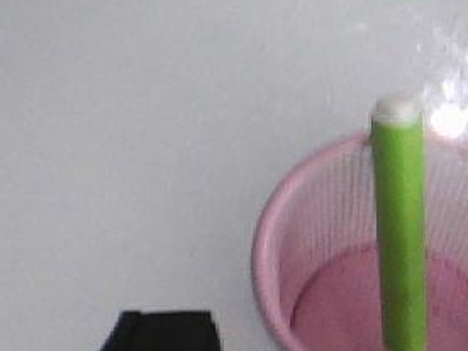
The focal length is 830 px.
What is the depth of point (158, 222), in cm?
34.8
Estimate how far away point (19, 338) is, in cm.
32.6
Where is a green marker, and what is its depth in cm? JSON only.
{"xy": [395, 116], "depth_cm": 23.4}
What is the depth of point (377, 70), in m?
0.384
